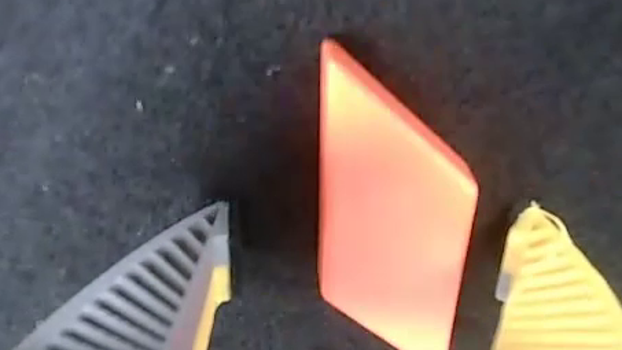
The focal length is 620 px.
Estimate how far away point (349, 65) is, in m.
0.09
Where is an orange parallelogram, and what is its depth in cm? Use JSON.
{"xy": [397, 192], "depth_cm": 9.9}
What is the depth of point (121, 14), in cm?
8.8
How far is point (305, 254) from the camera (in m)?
0.11
